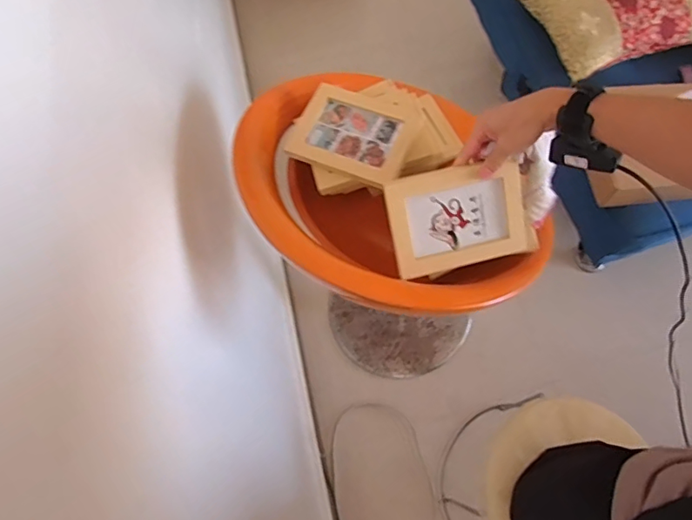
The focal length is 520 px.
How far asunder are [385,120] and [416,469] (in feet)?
3.02

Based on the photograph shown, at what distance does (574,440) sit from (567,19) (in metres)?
0.94

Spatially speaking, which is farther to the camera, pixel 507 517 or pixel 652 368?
pixel 652 368

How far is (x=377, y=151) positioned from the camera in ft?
2.24

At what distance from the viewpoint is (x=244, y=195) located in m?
0.61

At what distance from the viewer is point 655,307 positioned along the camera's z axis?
120.4cm

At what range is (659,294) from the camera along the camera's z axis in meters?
1.19

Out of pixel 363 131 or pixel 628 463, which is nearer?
pixel 628 463

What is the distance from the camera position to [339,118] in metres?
0.71

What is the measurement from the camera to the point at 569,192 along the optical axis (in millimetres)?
1210

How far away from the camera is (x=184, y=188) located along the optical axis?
67.5 centimetres

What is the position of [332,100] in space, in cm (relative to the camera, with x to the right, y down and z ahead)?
(-1.6, -22.7, 72.1)

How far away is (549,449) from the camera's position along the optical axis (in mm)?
824

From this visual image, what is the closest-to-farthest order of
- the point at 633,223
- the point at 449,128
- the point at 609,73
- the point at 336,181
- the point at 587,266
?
the point at 336,181
the point at 449,128
the point at 633,223
the point at 609,73
the point at 587,266

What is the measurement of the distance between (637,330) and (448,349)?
1.565 feet

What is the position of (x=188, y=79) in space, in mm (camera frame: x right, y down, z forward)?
(-247, -290, 833)

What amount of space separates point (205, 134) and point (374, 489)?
89.7 cm

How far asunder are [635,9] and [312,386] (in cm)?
122.3

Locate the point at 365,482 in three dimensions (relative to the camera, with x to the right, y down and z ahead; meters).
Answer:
(0.054, 0.513, 1.271)

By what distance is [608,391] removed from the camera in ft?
4.22

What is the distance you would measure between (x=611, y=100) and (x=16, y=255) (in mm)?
553

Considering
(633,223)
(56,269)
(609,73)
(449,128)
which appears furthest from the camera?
(609,73)

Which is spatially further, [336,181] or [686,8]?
[686,8]
